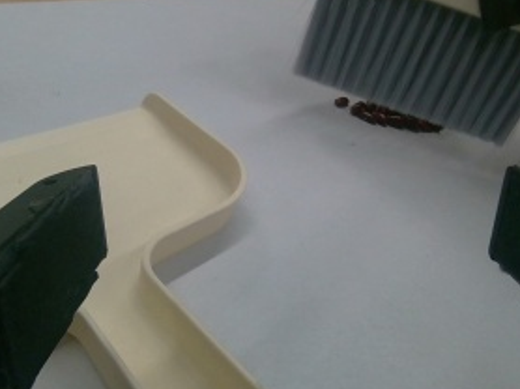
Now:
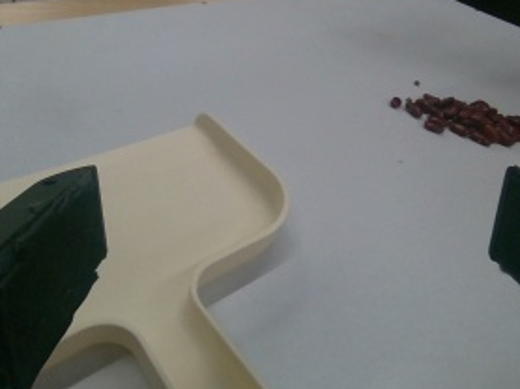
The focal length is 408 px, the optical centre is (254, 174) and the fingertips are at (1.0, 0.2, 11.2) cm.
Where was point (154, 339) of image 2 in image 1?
[107, 322]
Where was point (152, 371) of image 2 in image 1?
[104, 356]
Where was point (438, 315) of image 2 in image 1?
[405, 290]
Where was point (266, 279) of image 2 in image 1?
[226, 254]
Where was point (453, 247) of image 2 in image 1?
[409, 228]
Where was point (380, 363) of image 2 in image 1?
[351, 338]
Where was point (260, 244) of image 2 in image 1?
[218, 218]
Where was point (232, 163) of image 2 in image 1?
[183, 141]
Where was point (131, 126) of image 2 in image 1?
[73, 107]
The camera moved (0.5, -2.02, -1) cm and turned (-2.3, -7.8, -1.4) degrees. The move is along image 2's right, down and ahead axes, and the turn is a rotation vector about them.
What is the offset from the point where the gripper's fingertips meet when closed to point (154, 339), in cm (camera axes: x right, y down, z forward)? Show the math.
Same point in image 1: (107, 322)
Lens distortion: small
Corrected for the turn = (107, 322) rotated by (2.3, 7.8, 1.4) degrees = (166, 296)
Disparity in y = 296 − 339 = -43 px
Pixels from centre = 296 − 174 = 122 px
Depth = (focal length × move down − pixels from centre × move ahead) ÷ disparity = (408 × (-2.02) − 122 × (-1)) ÷ (-43) = (-824.16 − (-122)) ÷ (-43) = -702.16 ÷ (-43) = 16.3 cm
Right of the camera = (x − centre x) × depth ÷ focal length = (154 − 254) × 16.3 ÷ 408 = -4.0 cm
Down from the camera = (y − centre y) × depth ÷ focal length = (339 − 174) × 16.3 ÷ 408 = 6.6 cm
From the fingertips = (right, down, depth) − fingertips = (-4.0, 6.6, 16.3) − (1.0, 0.2, 11.2) = (-5.0, 6.4, 5.1) cm
Between the fingers? no
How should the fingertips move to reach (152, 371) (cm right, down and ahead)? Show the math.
Same point in image 1: (104, 356)
Lens distortion: small
Corrected for the turn = (104, 356) rotated by (2.3, 7.8, 1.4) degrees = (162, 327)
Disparity in y = 327 − 371 = -44 px
Pixels from centre = 327 − 174 = 153 px
Depth = (focal length × move down − pixels from centre × move ahead) ÷ disparity = (408 × (-2.02) − 153 × (-1)) ÷ (-44) = (-824.16 − (-153)) ÷ (-44) = -671.16 ÷ (-44) = 15.3 cm
Right of the camera = (x − centre x) × depth ÷ focal length = (152 − 254) × 15.3 ÷ 408 = -3.8 cm
Down from the camera = (y − centre y) × depth ÷ focal length = (371 − 174) × 15.3 ÷ 408 = 7.4 cm
From the fingertips = (right, down, depth) − fingertips = (-3.8, 7.4, 15.3) − (1.0, 0.2, 11.2) = (-4.8, 7.2, 4.1) cm
Between the fingers? no
